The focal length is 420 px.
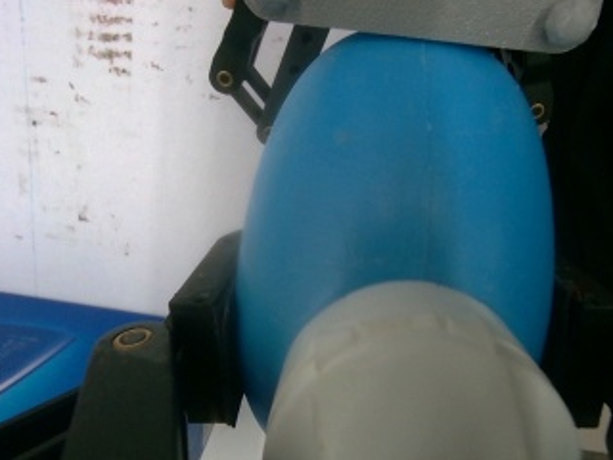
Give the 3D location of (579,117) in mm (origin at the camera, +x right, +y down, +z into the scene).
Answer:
(254, -105, 368)

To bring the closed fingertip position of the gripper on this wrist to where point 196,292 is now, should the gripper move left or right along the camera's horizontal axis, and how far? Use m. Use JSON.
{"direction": "left", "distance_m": 0.038}

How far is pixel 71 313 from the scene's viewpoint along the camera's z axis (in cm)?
34.3

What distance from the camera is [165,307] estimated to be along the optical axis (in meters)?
0.354

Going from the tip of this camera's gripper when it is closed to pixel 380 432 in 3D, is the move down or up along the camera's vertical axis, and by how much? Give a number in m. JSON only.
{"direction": "down", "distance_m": 0.016}

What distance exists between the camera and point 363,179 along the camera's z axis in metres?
0.071

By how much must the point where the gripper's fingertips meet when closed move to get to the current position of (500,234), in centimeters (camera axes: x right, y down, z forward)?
(1.6, -0.7, -4.2)

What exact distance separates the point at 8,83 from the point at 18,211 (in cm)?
9.7

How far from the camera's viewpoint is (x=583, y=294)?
0.075 metres

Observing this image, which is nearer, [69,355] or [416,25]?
[416,25]

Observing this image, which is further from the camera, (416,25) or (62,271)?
(62,271)

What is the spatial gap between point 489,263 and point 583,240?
38.7 centimetres

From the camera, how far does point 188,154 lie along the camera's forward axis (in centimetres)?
31.6

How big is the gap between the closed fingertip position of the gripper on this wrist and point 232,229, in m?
0.230

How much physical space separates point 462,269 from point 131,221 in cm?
31.3

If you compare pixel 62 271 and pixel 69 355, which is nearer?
pixel 69 355

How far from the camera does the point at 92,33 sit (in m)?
0.298

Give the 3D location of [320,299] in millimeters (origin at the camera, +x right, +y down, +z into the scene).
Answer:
(3, 12, 71)

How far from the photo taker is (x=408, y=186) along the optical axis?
0.227 ft

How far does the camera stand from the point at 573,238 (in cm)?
38.5

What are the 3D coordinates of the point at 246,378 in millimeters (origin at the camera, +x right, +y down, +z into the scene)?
(-12, 29, 83)

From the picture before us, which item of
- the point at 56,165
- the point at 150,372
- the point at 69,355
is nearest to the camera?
the point at 150,372

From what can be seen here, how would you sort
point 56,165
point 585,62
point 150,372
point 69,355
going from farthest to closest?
point 585,62, point 56,165, point 69,355, point 150,372

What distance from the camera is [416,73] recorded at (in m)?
0.074

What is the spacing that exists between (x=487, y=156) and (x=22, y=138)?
357 mm

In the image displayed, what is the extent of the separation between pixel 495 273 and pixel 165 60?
0.292 metres

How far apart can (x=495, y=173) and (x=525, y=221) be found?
0.011m
